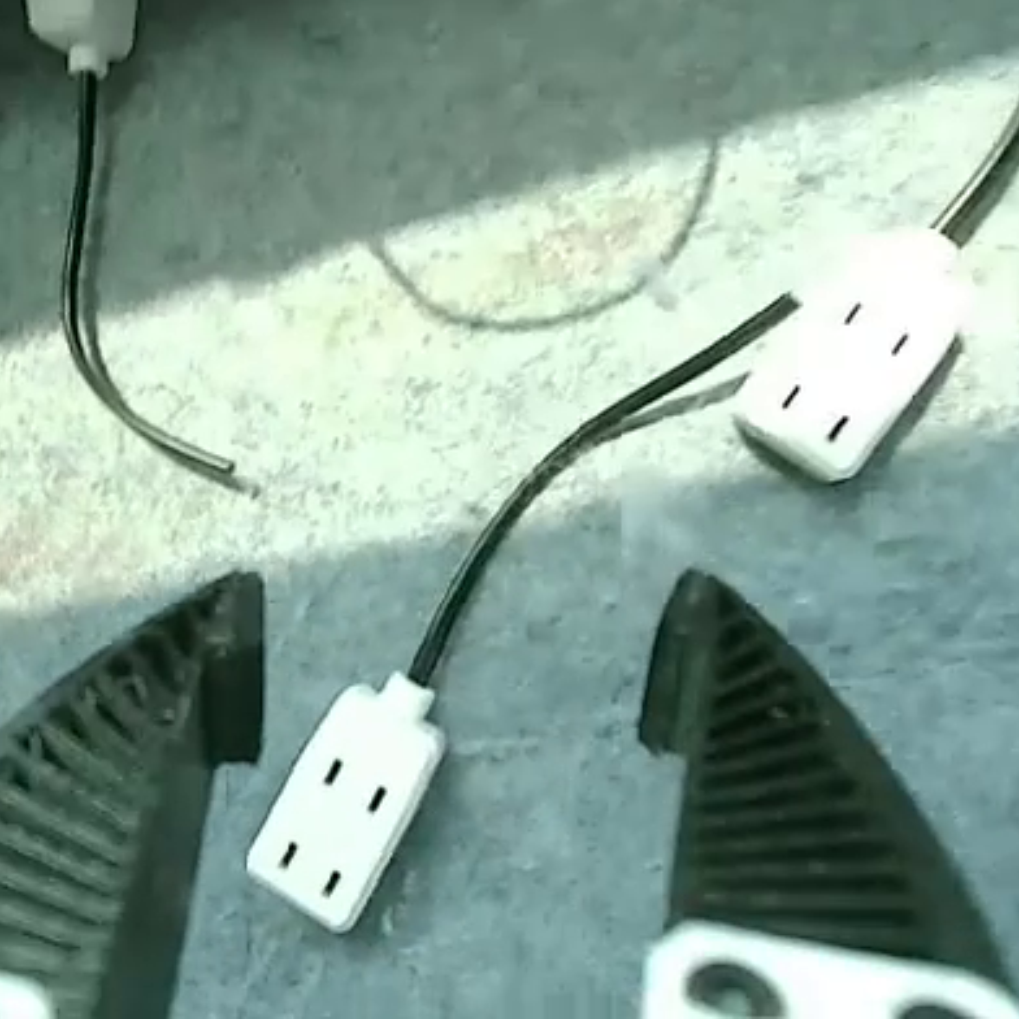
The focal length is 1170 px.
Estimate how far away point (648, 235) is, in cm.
29.1
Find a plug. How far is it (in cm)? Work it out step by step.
Location: (362, 773)
Edges: (293, 903), (412, 681)
Apparent size = √((412 − 293)² + (903 − 681)²) = 252 px
Real size ≈ 5.7 cm
Distance from the camera = focal length × real size ÷ apparent size = 1170 × 5.7 ÷ 252 = 26.5 cm
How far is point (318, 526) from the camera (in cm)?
30.3
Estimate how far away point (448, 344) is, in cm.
30.0
